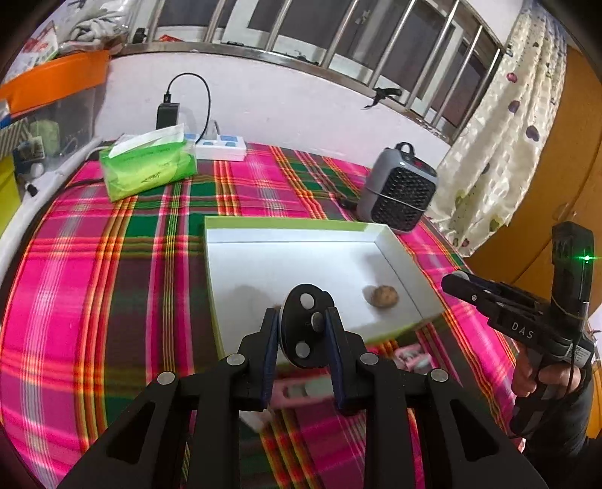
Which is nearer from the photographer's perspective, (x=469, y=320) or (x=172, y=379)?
(x=172, y=379)

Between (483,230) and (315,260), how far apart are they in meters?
0.829

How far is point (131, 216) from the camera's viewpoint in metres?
0.217

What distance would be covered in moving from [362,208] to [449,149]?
61.7 cm

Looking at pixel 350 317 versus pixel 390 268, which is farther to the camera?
pixel 390 268

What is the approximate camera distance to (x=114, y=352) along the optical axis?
122mm

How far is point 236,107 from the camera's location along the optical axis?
1.422ft

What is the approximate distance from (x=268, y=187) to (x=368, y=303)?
229 mm

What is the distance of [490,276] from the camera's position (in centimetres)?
79.4

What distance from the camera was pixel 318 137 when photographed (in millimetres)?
541

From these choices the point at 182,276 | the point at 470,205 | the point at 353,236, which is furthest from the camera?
the point at 470,205

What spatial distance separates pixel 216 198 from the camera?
285 mm

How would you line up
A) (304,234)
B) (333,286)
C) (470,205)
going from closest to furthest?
1. (333,286)
2. (304,234)
3. (470,205)

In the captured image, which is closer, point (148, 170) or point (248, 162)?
point (148, 170)

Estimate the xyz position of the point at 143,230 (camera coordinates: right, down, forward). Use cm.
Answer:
(-17.1, -2.7, 21.0)

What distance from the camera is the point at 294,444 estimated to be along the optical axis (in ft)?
0.412

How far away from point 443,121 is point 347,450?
99.9 centimetres

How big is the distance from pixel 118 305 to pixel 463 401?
0.749ft

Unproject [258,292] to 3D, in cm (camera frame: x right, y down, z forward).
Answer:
(-3.9, 3.3, 21.0)

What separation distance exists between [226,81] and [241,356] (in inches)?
20.99

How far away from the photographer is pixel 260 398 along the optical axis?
0.202 ft

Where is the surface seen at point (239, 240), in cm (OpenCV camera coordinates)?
(-6.5, -1.6, 23.9)

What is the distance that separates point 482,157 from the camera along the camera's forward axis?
55.3 cm
